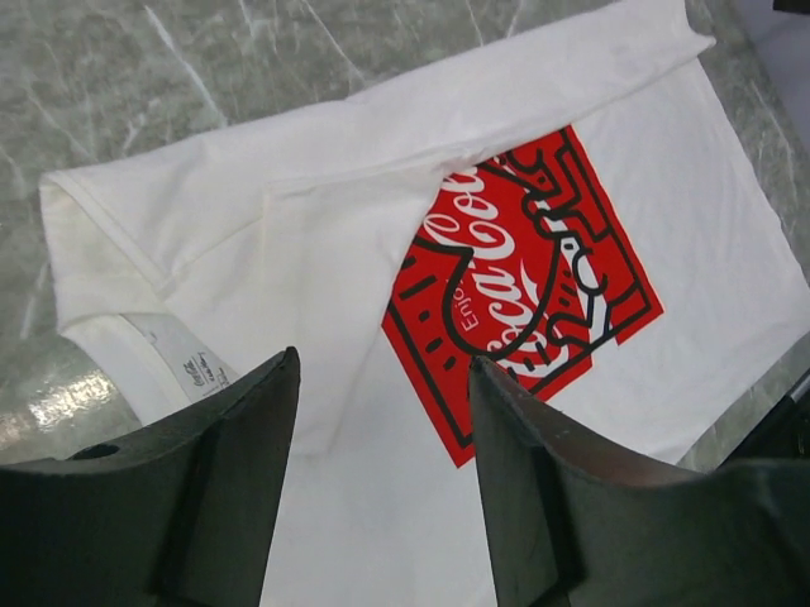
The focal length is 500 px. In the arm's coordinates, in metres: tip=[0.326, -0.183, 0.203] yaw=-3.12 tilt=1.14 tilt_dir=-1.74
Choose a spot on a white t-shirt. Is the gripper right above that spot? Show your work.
White t-shirt: pixel (600, 249)
Going straight down, the gripper lands at: (284, 391)
Gap right in the picture ≈ 0.270 m
Gap up in the picture ≈ 0.133 m
Picture right, in the arm's axes = (cos(yaw), sin(yaw)) = (cos(-3.12), sin(-3.12)) = (-1.000, -0.022)
Picture up, in the arm's axes = (-sin(yaw), cos(yaw)) = (0.022, -1.000)
Move = gap right × picture right + gap up × picture up = 0.270 × (-1.000, -0.022) + 0.133 × (0.022, -1.000) = (-0.267, -0.139) m
Goal = tip + move = (0.326, -0.183) + (-0.267, -0.139) = (0.059, -0.322) m
Distance to move = √((-0.267)² + (-0.139)²) = 0.301 m
Lined up (within 0.02 m)? 0.301 ≥ 0.02, so no
